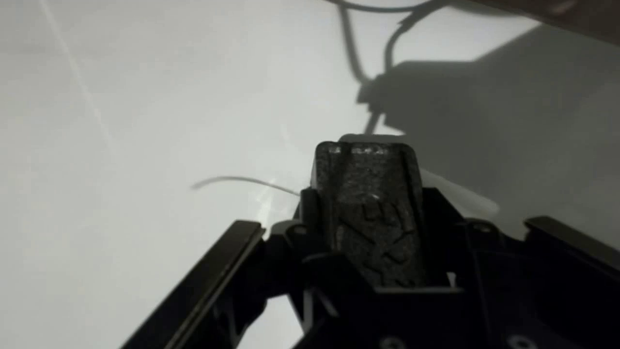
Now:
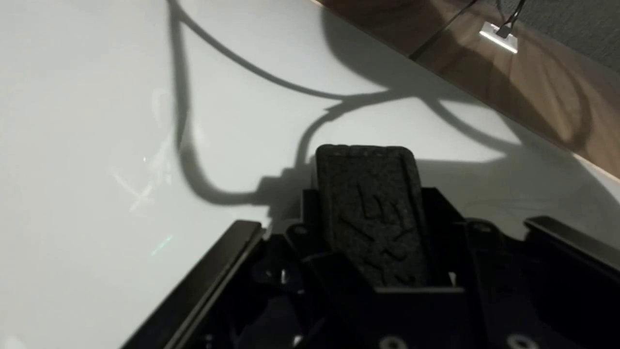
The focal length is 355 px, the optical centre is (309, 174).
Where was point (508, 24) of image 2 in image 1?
out of view
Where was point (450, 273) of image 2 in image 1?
on the gripper
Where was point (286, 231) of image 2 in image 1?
on the gripper
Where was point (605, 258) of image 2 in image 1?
on the gripper
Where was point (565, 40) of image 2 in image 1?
out of view
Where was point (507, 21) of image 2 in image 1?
out of view
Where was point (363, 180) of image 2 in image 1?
moved
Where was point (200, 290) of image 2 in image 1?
on the gripper
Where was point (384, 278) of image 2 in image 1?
moved
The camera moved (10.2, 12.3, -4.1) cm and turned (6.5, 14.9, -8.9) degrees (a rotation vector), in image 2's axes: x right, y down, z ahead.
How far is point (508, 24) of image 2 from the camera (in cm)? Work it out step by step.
Same point in image 1: out of view, so can't triangulate
Estimated depth ≈ 72.4 cm
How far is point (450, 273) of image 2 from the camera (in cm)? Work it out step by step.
Same point in image 1: it moves with the camera, so can't triangulate
Estimated depth ≈ 13.6 cm
